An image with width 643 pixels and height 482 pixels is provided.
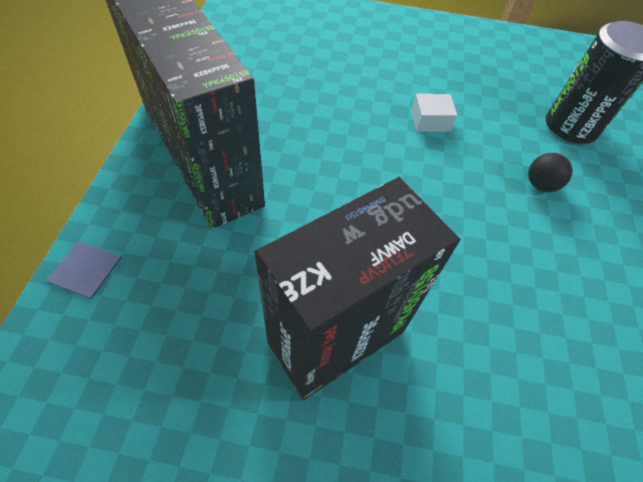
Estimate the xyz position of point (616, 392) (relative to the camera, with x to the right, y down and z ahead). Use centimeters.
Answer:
(24.9, 12.8, 36.0)

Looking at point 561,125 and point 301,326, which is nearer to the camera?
point 301,326

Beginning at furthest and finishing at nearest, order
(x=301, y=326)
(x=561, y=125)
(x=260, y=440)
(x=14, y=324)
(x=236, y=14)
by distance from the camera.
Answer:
(x=236, y=14) → (x=561, y=125) → (x=14, y=324) → (x=260, y=440) → (x=301, y=326)

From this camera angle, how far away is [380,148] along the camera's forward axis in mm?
499

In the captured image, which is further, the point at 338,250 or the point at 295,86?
the point at 295,86

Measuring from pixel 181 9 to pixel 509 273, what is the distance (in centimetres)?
38.0

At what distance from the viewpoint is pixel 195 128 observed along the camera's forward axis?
318mm

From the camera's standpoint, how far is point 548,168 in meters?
0.445

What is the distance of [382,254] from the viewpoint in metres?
0.239

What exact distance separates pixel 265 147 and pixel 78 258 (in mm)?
224

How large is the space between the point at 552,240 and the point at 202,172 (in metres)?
0.353

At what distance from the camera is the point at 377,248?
24.1 cm

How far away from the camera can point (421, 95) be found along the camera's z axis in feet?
1.687

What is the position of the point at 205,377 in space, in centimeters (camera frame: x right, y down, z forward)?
(-9.4, 11.1, 34.7)

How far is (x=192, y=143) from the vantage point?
32.7 centimetres

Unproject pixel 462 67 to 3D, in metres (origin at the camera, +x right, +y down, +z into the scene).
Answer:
(0.196, -0.241, 0.592)

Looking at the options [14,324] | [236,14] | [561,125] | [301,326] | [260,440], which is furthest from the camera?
[236,14]

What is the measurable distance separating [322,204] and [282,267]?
22.6cm

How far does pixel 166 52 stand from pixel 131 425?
0.284 meters

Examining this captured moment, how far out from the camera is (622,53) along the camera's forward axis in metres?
0.423

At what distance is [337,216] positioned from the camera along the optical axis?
0.824ft

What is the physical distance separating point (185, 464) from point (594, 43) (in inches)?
21.79

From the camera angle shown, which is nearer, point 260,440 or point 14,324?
point 260,440
